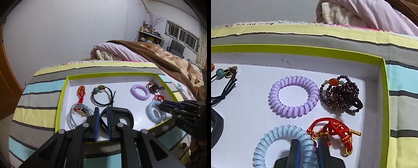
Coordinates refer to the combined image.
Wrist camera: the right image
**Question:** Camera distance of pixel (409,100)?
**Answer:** approximately 6.3 inches

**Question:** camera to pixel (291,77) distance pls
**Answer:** approximately 7.3 inches

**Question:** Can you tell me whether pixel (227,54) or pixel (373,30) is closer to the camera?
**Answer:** pixel (227,54)

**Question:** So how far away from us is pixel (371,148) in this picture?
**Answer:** approximately 5.1 inches

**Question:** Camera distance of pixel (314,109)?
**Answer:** approximately 6.4 inches

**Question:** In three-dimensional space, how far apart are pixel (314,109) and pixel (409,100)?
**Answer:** approximately 4.1 inches

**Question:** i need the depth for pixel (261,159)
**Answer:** approximately 4.8 inches

